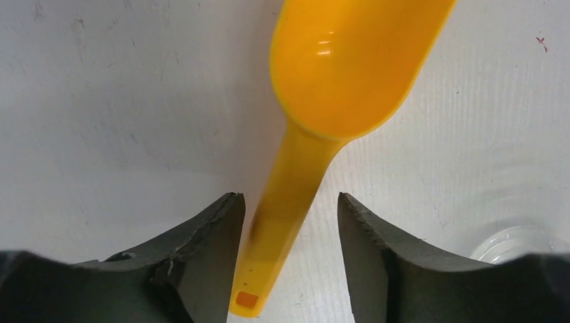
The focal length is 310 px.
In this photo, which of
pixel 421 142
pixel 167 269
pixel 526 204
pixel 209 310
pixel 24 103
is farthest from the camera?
pixel 526 204

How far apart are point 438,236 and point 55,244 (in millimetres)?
223

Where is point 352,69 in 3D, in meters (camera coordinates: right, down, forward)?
(0.027, -0.036, 0.119)

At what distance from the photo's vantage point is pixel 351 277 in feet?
0.359

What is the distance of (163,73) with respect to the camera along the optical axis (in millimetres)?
147

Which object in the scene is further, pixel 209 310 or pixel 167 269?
pixel 209 310

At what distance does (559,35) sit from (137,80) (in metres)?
0.236

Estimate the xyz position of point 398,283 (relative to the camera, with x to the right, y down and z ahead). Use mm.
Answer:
(23, 25, 62)

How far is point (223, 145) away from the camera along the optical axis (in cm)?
15.9

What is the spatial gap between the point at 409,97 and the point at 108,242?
0.598 feet

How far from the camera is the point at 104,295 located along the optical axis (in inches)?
1.85

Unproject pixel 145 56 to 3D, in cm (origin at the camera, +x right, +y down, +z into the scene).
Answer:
(-6.6, -4.9, 14.4)

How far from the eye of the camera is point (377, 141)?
0.172m

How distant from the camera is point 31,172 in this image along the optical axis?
149mm

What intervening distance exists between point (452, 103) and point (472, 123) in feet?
0.065

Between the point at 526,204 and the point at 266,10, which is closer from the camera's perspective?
the point at 266,10

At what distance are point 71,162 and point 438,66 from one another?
0.650 feet

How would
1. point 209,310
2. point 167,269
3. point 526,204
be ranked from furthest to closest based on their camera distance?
point 526,204, point 209,310, point 167,269

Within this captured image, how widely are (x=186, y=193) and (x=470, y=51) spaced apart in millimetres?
176

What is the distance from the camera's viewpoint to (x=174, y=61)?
0.479 ft

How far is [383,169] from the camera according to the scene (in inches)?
6.97

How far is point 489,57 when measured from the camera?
17.0 cm

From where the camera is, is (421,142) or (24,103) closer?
(24,103)
